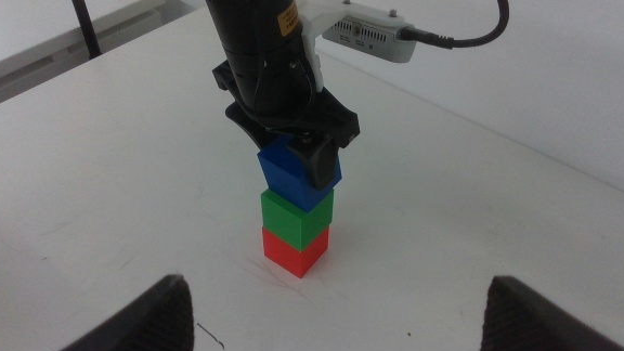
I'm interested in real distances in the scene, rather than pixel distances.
- est. distance the point at (0, 232) to the point at (186, 38): 42.2 centimetres
- the point at (410, 258) to the point at (289, 160) dist: 20.8 centimetres
- depth order the point at (289, 160) vs the point at (362, 208) - farther: The point at (362, 208)
- the point at (186, 38) distance to camera: 81.9 centimetres
- distance from camera to the point at (222, 209): 57.5 centimetres
- sensor-to-point at (410, 258) distance: 53.9 centimetres
- depth of the point at (0, 232): 54.3 centimetres
- the point at (367, 282) camera depth: 51.7 centimetres
